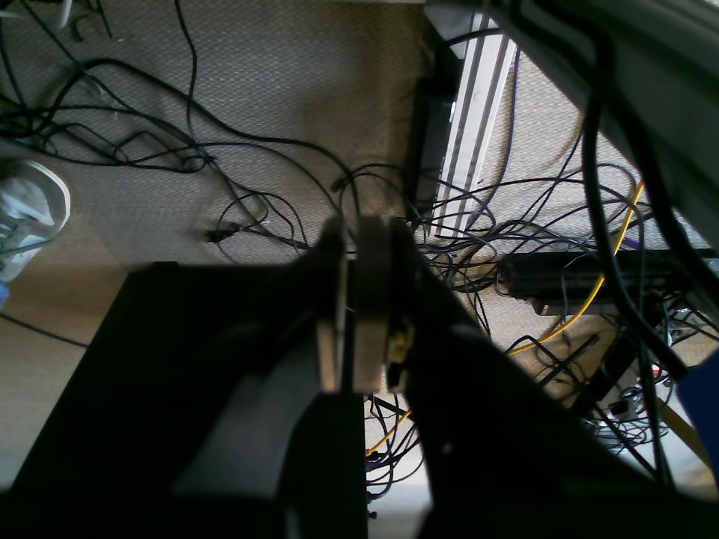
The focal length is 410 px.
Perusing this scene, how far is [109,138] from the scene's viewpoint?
0.64 metres

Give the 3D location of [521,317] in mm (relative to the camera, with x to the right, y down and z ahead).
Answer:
(357, 105, 896)

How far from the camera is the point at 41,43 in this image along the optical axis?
1.806 ft

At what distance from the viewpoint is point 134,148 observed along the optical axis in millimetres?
653

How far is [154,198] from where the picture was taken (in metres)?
0.71

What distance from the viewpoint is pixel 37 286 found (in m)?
0.89

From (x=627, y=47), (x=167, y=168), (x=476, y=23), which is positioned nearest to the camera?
(x=627, y=47)

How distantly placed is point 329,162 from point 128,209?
38.2 centimetres

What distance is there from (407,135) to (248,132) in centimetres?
24.5

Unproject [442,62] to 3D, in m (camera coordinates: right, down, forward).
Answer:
(0.109, -0.273, 0.540)

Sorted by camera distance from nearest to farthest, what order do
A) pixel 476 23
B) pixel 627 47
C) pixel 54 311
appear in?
pixel 627 47 → pixel 476 23 → pixel 54 311

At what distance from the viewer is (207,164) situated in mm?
666

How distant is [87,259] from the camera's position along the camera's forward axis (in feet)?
2.70

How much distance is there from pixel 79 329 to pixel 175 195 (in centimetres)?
53.2

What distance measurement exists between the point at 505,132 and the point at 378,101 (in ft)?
0.66

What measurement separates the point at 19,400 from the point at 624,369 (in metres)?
1.61

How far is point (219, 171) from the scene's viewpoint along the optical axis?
67.5 centimetres

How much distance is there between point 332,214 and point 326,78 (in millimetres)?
227

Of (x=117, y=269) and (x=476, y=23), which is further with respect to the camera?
(x=117, y=269)

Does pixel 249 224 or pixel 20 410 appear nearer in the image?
pixel 249 224

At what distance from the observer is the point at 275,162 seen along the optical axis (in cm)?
65.8

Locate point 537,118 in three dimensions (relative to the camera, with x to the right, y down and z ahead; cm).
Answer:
(26.7, -22.6, 61.2)

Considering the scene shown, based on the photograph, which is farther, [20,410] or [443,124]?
[20,410]
